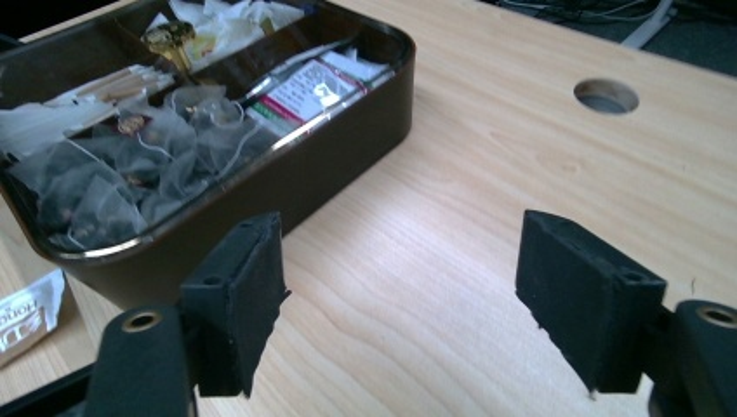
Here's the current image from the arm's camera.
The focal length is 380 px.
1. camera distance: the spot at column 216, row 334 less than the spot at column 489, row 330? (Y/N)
Y
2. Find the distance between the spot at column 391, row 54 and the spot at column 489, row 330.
20.4 centimeters
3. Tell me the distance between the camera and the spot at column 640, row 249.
22.5 centimeters
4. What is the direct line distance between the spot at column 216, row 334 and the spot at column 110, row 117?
24.4 centimeters
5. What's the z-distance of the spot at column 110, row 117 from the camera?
24.6 centimeters
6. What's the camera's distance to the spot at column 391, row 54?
28.4 centimeters
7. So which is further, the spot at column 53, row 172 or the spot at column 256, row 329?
the spot at column 53, row 172
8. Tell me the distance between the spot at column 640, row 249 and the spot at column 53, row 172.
34.8 centimeters
